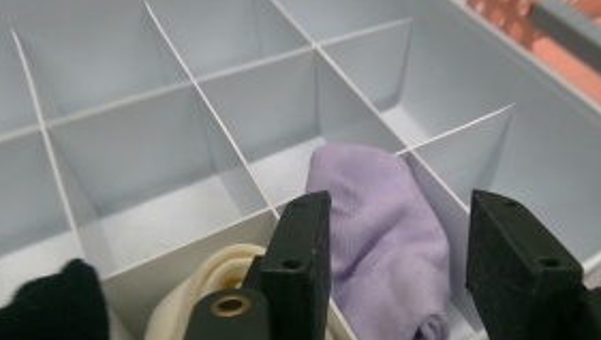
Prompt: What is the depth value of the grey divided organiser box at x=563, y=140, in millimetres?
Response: The distance between the lens and the grey divided organiser box at x=563, y=140 is 182 mm.

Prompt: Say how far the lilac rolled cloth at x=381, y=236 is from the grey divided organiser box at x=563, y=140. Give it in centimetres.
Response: Measured point to point, the lilac rolled cloth at x=381, y=236 and the grey divided organiser box at x=563, y=140 are 8.9 cm apart.

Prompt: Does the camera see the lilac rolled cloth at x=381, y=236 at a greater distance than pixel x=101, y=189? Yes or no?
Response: No

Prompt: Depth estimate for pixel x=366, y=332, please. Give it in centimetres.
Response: The distance between the lens and pixel x=366, y=332 is 14.1 cm.

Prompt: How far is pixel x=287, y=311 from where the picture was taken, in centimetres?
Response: Measured from the camera, pixel x=287, y=311 is 7.3 cm away.

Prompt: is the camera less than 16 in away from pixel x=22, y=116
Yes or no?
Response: Yes

